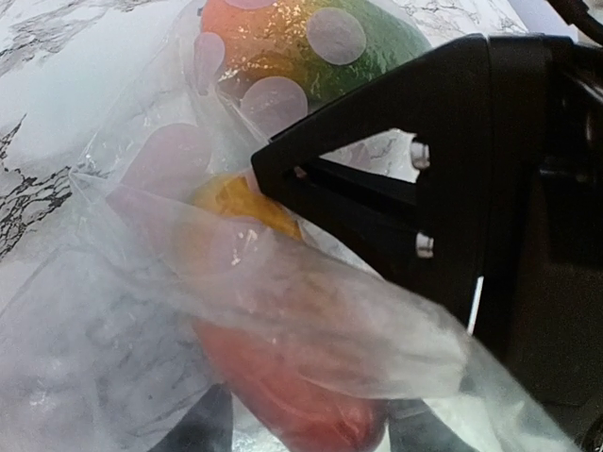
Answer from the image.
> What depth does the camera see the surface at (143, 186) at?
A) 25.6 centimetres
B) 54.2 centimetres
C) 115.0 centimetres
D) 12.1 centimetres
D) 12.1 centimetres
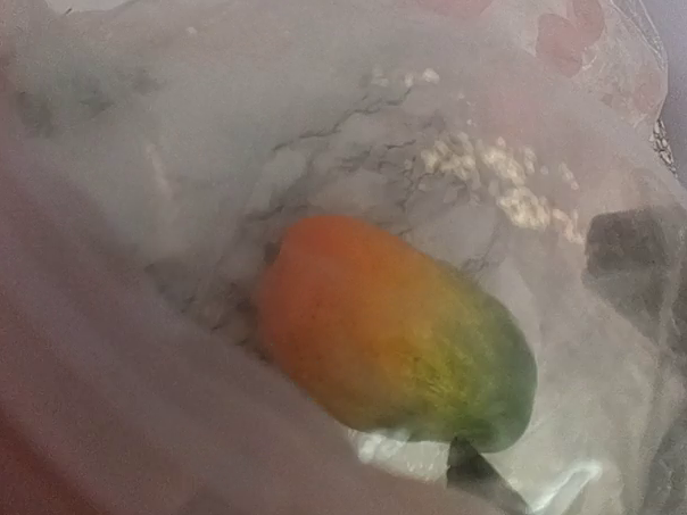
> What depth does the camera see the surface at (150, 399) at?
A) 18.3 centimetres
B) 6.9 centimetres
C) 11.2 centimetres
C) 11.2 centimetres
